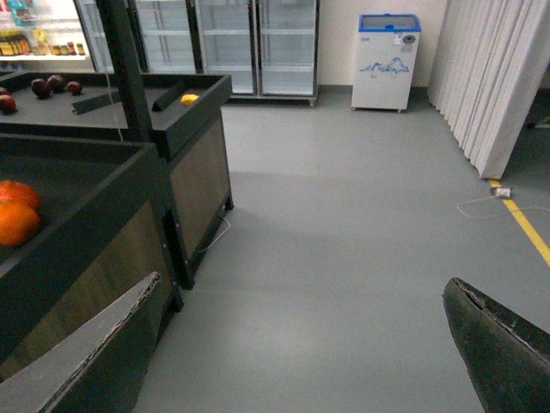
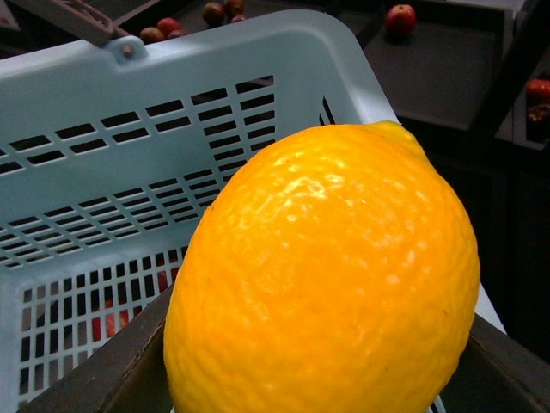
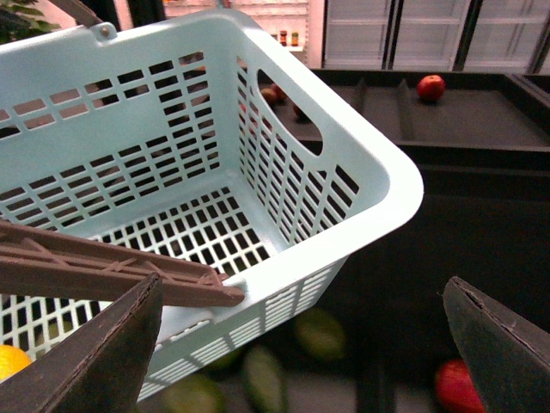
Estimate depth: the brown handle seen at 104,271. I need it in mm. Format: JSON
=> {"result_mm": 108}
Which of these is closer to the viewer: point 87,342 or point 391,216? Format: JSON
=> {"result": "point 87,342"}
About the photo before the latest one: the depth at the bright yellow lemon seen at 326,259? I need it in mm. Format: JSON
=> {"result_mm": 59}
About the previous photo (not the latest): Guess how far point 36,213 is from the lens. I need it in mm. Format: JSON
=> {"result_mm": 274}
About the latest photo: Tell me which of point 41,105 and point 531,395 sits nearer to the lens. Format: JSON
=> {"result": "point 531,395"}
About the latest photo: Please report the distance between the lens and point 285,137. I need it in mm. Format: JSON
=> {"result_mm": 297}
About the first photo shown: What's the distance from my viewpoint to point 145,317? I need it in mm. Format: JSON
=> {"result_mm": 86}
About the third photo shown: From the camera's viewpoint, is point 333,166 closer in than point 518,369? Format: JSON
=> {"result": false}
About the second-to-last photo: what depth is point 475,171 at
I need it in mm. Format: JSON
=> {"result_mm": 671}
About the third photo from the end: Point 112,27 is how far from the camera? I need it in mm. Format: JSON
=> {"result_mm": 839}
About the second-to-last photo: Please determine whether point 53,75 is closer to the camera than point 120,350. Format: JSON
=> {"result": false}
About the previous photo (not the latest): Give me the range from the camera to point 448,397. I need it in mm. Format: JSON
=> {"result_mm": 83}
